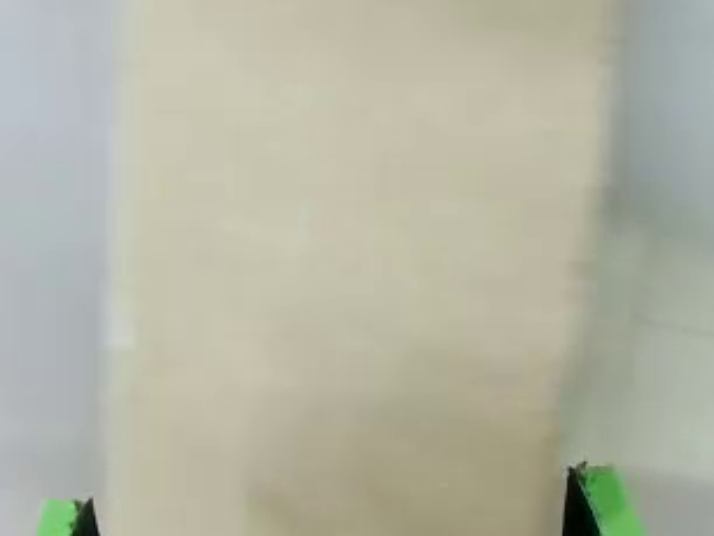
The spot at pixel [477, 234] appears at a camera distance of 11 cm.
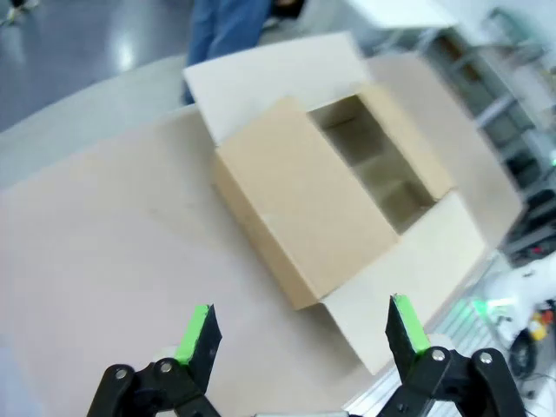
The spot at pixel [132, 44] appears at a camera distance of 175 cm.
